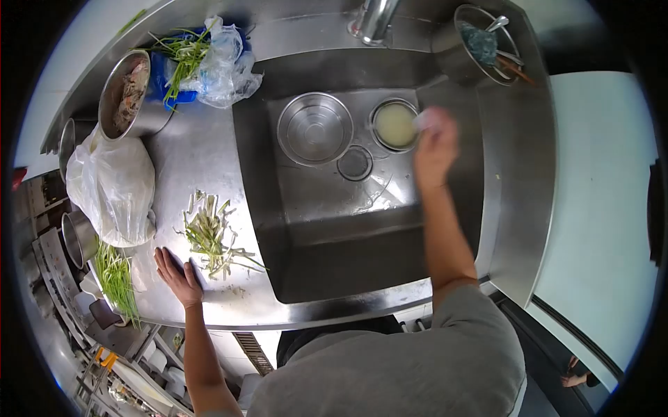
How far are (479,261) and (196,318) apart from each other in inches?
28.33

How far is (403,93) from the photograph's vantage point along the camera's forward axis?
603mm

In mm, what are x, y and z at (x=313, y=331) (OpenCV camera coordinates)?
(-51, 258, 417)

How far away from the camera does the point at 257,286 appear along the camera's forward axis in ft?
1.395

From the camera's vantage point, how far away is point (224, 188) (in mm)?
360

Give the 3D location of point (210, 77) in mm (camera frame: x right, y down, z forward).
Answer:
(-198, -213, 238)

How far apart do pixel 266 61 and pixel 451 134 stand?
1.707ft

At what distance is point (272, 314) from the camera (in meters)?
0.448

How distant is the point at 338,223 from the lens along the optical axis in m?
0.717

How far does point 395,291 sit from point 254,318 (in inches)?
13.63

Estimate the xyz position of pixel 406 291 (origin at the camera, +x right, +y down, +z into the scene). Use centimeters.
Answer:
(16.7, 18.5, 46.8)

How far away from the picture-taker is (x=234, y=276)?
414mm

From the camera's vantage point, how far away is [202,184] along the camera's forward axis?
351mm

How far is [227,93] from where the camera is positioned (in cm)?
29.5

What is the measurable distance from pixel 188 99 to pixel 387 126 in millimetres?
511

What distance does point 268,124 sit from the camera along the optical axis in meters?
0.595
